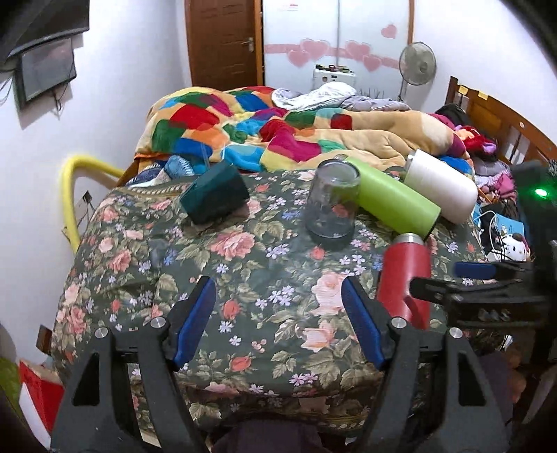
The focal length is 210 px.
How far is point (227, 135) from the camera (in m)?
0.656
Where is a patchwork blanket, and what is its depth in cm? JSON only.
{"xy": [279, 129], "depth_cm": 62.0}
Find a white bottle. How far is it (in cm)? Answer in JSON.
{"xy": [440, 190], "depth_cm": 25.9}
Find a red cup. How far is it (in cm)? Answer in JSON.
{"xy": [404, 278], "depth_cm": 17.6}
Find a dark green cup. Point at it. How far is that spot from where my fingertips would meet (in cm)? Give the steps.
Where the fingertips would meet: at (278, 280), depth ≈ 13.1 cm
Dark green cup: at (216, 197), depth ≈ 27.4 cm
Ahead = object depth - fingertip depth = 27.4 - 13.1 = 14.3 cm
Right of the fingertips ≈ -8.3 cm
Down from the fingertips ≈ -7.1 cm
Total distance = sqrt(ahead^2 + right^2 + down^2) = sqrt(14.3^2 + (-8.3)^2 + (-7.1)^2) = 18.0 cm
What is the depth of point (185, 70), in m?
2.018
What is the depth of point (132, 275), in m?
0.285
